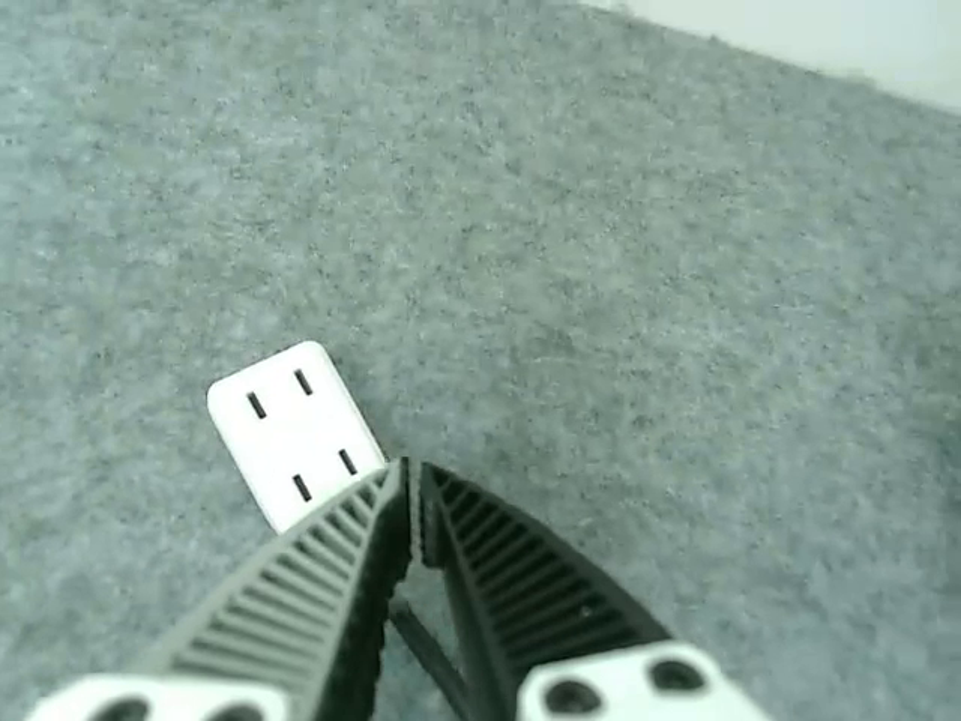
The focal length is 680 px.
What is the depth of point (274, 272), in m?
0.205
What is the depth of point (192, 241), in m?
0.204
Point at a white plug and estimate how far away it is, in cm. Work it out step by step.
Position in the image: (298, 439)
Endpoints: (236, 464), (351, 400)
Size in pixels = sqrt((351 - 236)**2 + (464 - 400)**2) = 132 px
Physical size ~ 3.1 cm
Depth = focal length * physical size / size in pixels = 680 * 3.1 / 132 = 16.0 cm
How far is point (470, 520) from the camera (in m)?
0.110
